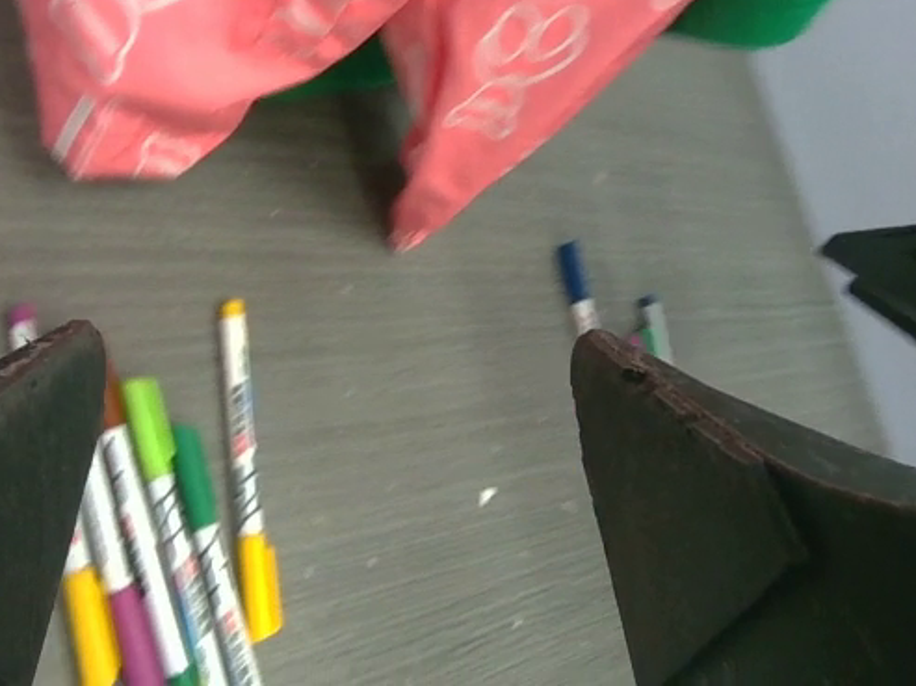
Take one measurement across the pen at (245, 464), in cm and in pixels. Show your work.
Real size ≈ 13.8 cm
Edges: (227, 302), (266, 636)
Size in the image = √((266 - 227)² + (636 - 302)²) = 336 px
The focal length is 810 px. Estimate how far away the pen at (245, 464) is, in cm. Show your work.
Distance = focal length · real size / size in the image = 810 · 13.8 / 336 = 33.3 cm
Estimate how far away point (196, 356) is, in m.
0.350
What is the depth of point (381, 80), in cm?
47.1
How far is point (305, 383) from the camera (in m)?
0.378
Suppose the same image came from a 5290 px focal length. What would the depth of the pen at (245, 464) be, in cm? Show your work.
Distance = focal length · real size / size in the image = 5290 · 13.8 / 336 = 217.3 cm
